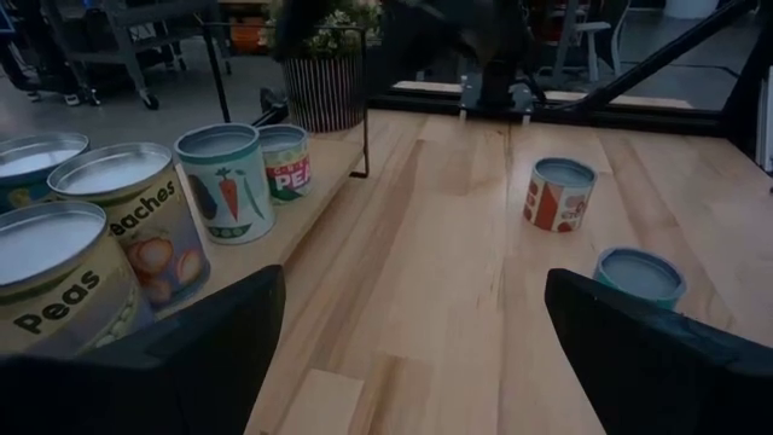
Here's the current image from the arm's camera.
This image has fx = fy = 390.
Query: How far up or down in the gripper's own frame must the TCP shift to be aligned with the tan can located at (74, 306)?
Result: 4.2 cm down
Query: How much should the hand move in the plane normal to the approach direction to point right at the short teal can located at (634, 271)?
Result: 20.1 cm right / 9.9 cm down
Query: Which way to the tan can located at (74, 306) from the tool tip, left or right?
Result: left
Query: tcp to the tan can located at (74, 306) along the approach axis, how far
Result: ~5.7 cm
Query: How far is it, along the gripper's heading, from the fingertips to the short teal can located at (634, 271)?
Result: ~20.3 cm
